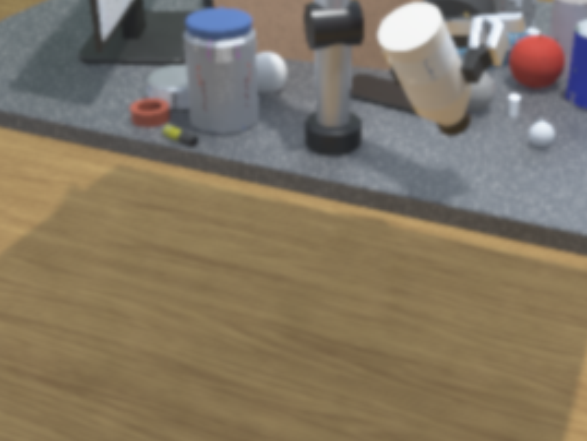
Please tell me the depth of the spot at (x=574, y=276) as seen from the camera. 2.06 m.
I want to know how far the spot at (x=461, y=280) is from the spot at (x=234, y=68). 1.10 m.
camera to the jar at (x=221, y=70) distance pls 1.11 m.
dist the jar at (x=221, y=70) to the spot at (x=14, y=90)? 0.35 m.
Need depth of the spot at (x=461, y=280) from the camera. 2.05 m.
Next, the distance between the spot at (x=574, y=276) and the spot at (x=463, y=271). 0.26 m.
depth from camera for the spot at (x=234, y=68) 1.11 m.
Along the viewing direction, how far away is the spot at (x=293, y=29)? 1.34 m.
